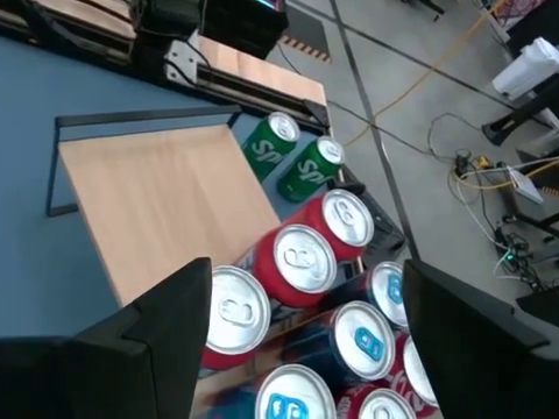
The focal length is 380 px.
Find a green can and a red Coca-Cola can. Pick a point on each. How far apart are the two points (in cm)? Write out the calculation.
Green can: at (274, 137), depth ≈ 55.8 cm
Red Coca-Cola can: at (369, 402), depth ≈ 24.0 cm
Offset across the image ≈ 23.9 cm
Depth offset = 55.8 - 24.0 = 31.8 cm
Distance = sqrt(offset across the image^2 + depth offset^2) = sqrt(23.9^2 + 31.8^2) = 39.8 cm
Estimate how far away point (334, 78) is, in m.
2.678
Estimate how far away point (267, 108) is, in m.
0.753
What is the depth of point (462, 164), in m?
2.962
